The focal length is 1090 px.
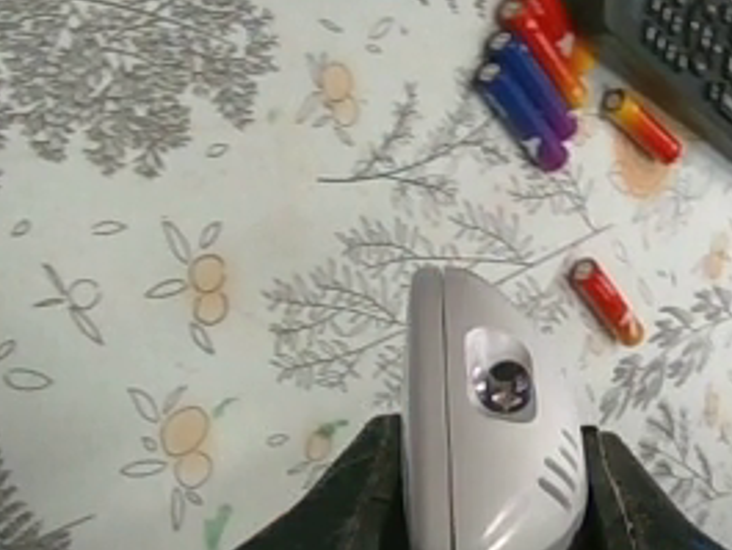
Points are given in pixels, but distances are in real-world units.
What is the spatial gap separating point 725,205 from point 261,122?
0.245 m

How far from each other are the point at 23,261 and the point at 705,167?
11.23 inches

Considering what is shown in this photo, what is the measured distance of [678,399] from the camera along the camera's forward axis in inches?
16.62

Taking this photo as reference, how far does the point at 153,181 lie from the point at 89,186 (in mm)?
15

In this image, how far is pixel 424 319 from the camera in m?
0.122

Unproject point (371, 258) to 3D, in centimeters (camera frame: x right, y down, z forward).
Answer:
(0.2, -0.4, 29.4)

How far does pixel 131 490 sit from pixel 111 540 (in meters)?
0.011

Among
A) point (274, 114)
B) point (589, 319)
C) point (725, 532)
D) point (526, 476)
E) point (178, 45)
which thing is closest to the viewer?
point (526, 476)

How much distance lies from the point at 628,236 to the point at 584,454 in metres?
0.271

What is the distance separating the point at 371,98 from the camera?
0.289 meters

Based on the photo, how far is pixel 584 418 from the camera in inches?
14.79

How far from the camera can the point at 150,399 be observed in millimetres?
249

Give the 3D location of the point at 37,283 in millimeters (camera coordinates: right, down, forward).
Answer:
(-65, 2, 228)

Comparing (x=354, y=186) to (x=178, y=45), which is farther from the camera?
(x=354, y=186)

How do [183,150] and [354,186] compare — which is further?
[354,186]

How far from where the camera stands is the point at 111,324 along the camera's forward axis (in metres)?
0.241

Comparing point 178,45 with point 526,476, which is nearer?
point 526,476

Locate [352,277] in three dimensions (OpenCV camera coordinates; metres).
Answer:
(-0.003, 0.001, 0.290)

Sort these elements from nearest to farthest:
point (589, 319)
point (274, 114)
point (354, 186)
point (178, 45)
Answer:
point (178, 45) < point (274, 114) < point (354, 186) < point (589, 319)

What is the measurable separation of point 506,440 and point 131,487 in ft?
0.501

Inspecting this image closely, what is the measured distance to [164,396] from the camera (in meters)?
0.251

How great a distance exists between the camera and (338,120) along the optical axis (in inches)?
11.10

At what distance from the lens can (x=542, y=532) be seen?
0.365 ft
